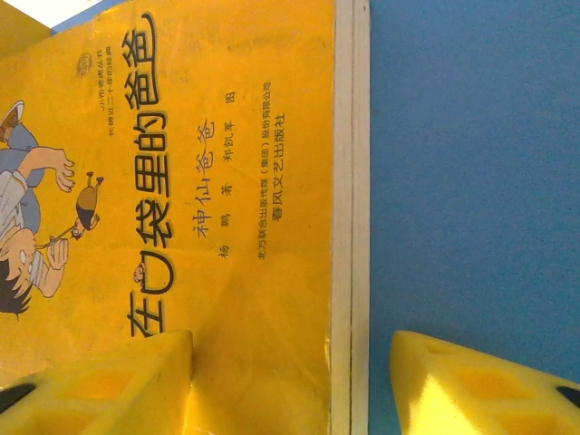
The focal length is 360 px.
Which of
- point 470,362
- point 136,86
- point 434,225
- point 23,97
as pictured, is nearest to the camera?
point 470,362

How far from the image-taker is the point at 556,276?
0.081 m

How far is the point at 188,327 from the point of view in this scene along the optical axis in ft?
0.319

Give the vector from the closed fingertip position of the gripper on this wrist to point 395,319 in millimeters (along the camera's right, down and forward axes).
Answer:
(27, -7, 3)

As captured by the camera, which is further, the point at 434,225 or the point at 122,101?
the point at 122,101

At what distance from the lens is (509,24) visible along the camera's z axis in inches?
3.77

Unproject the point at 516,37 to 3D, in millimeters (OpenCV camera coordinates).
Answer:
(60, -48, 94)

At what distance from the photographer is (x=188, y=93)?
108 millimetres

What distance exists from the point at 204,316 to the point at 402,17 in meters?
0.109

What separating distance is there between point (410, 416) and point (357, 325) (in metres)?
0.023

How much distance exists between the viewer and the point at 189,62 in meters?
0.109

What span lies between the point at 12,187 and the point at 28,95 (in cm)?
4.0

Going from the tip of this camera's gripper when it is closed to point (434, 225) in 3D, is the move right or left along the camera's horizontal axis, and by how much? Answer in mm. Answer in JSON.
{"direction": "right", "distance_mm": 38}

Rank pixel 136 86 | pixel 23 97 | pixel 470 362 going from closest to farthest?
pixel 470 362 → pixel 136 86 → pixel 23 97

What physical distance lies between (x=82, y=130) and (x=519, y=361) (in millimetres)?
153

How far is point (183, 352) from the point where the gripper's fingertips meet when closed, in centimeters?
2.8

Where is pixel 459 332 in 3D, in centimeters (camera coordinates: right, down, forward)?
(4.2, 3.0, 8.9)

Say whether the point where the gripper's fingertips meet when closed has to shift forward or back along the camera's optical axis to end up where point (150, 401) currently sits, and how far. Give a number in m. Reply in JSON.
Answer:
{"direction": "back", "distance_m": 0.029}

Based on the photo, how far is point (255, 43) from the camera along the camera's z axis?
0.321ft

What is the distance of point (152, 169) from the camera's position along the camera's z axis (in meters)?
0.110

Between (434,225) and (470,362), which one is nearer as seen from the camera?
(470,362)

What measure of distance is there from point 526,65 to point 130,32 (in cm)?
12.4

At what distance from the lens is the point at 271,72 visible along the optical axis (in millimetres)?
95

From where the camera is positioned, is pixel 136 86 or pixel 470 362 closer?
pixel 470 362

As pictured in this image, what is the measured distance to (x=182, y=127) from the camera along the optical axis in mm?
107

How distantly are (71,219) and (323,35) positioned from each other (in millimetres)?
107

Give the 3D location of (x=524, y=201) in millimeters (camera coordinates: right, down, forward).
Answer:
(57, -3, 87)
